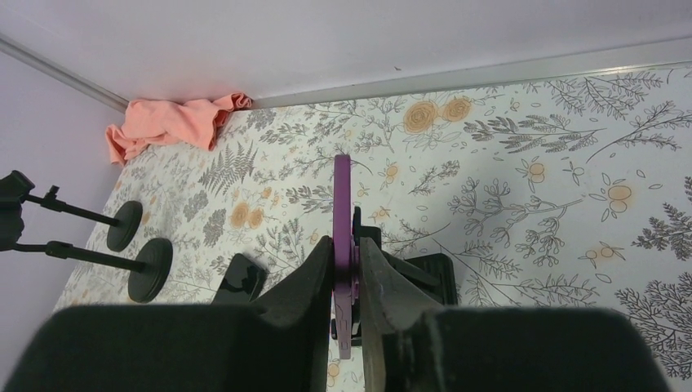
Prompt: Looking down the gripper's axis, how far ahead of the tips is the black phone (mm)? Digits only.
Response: 116

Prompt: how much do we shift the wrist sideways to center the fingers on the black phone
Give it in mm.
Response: left by 133

